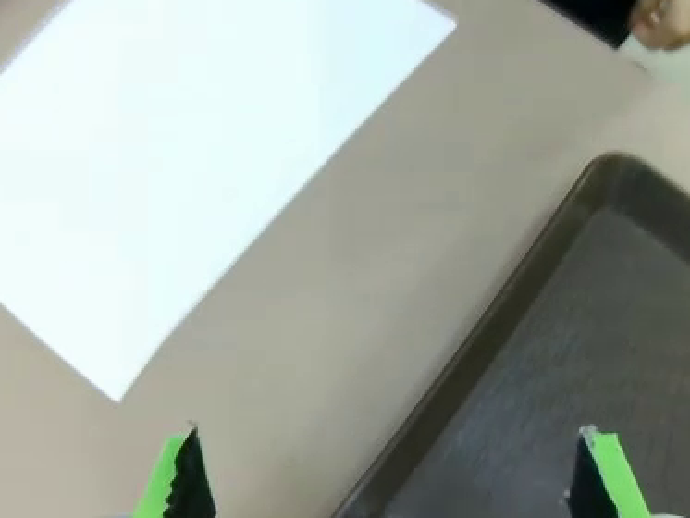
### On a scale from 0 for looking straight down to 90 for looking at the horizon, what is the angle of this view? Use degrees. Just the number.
18

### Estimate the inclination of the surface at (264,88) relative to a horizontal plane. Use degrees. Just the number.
0

